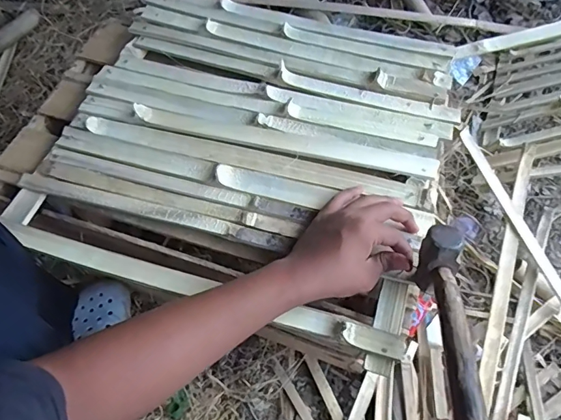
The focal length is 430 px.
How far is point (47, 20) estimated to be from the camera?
1.06 metres

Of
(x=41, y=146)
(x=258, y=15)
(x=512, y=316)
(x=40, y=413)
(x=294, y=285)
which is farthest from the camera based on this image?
(x=512, y=316)

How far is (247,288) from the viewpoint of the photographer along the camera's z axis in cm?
42.8

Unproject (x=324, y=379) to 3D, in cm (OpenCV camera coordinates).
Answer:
(7.8, 30.0, 78.8)

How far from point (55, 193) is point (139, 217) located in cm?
11.5

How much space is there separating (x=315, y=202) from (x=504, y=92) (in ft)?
2.40

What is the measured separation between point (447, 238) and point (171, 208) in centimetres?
31.7

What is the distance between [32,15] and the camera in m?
1.05

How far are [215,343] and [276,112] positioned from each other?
0.32m

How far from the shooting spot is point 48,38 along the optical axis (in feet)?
3.48

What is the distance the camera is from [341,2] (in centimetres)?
112.4

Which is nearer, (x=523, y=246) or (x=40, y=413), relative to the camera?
(x=40, y=413)

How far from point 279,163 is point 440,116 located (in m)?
0.23

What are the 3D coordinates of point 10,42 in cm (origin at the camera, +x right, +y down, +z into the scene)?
(-66.8, -41.4, 102.9)

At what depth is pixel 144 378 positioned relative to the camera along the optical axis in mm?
397

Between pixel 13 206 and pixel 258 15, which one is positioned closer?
pixel 13 206

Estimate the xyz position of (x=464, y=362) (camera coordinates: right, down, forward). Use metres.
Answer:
(0.156, 0.129, 0.379)

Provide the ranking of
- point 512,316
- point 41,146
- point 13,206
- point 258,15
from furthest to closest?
point 512,316 > point 258,15 > point 41,146 > point 13,206

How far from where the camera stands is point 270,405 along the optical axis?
785mm

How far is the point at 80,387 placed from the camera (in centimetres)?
37.3

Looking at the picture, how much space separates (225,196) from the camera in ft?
1.77

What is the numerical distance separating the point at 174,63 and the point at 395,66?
33.6cm
